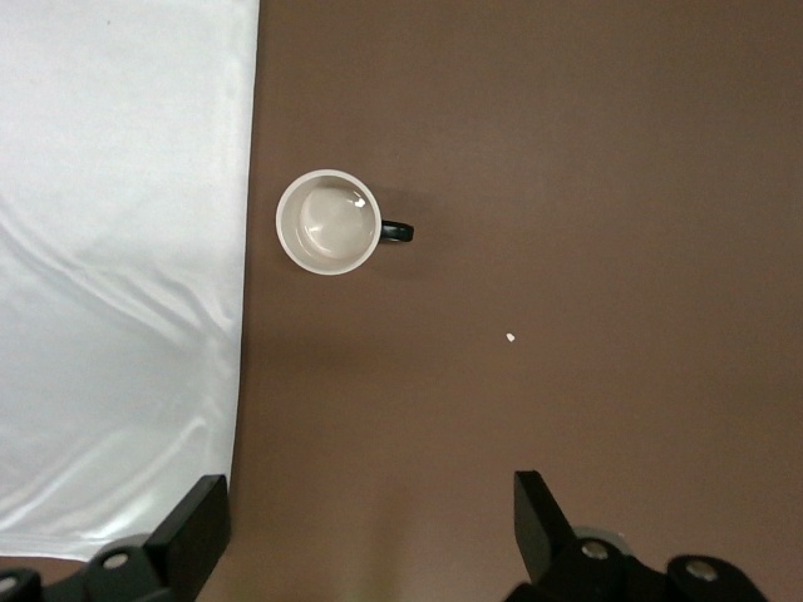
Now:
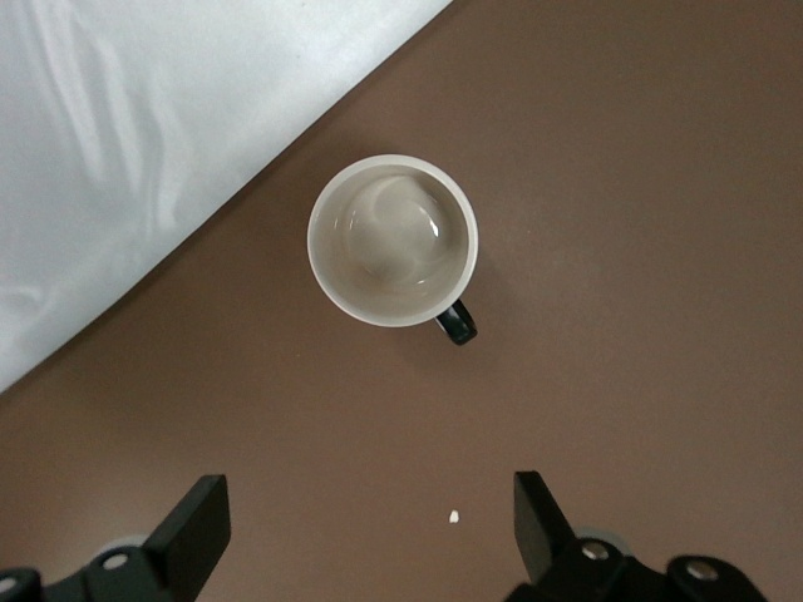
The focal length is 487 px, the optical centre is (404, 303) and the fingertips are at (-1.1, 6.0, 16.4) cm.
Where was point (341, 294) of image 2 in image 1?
[330, 267]
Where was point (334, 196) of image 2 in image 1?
[285, 230]
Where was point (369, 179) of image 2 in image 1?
[297, 207]
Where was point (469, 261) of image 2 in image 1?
[369, 197]
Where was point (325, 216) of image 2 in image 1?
[291, 243]
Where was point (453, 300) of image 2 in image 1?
[380, 223]
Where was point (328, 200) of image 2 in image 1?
[283, 234]
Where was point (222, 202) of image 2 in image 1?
[242, 287]
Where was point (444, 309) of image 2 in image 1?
[380, 231]
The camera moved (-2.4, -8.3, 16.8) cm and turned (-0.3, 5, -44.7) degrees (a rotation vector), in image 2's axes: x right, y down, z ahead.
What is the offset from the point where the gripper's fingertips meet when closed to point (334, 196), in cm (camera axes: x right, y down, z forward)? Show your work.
Same point in image 1: (285, 230)
Lens distortion: small
Without the rotation = (285, 230) rotated by (0.3, -5, 44.7) degrees = (332, 146)
Disparity in y = 146 - 196 = -50 px
Pixels from centre = 146 - 303 = -157 px
Depth = (focal length × move down - pixels from centre × move ahead) / disparity = (487 × (-8.3) - (-157) × 16.8) / (-50) = (-4042.1 - (-2637.6)) / (-50) = -1404.5 / (-50) = 28.1 cm
Right of the camera = (x - centre x) × depth / focal length = (334 - 404) × 28.1 / 487 = -4.0 cm
Down from the camera = (y - centre y) × depth / focal length = (196 - 303) × 28.1 / 487 = -6.2 cm
Offset = (right, down, depth) - fingertips = (-4.0, -6.2, 28.1) - (-1.1, 6.0, 16.4) = (-2.9, -12.2, 11.7) cm
Is that point where the fingertips would close? no
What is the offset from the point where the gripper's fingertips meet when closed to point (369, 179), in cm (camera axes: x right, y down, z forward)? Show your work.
Same point in image 1: (297, 207)
Lens distortion: small
Without the rotation = (297, 207) rotated by (0.3, -5, 44.7) degrees = (358, 139)
Disparity in y = 139 - 179 = -40 px
Pixels from centre = 139 - 303 = -164 px
Depth = (focal length × move down - pixels from centre × move ahead) / disparity = (487 × (-8.3) - (-164) × 16.8) / (-40) = (-4042.1 - (-2755.2)) / (-40) = -1286.9 / (-40) = 32.2 cm
Right of the camera = (x - centre x) × depth / focal length = (369 - 404) × 32.2 / 487 = -2.3 cm
Down from the camera = (y - centre y) × depth / focal length = (179 - 303) × 32.2 / 487 = -8.2 cm
Offset = (right, down, depth) - fingertips = (-2.3, -8.2, 32.2) - (-1.1, 6.0, 16.4) = (-1.2, -14.2, 15.8) cm
Is that point where the fingertips would close? no
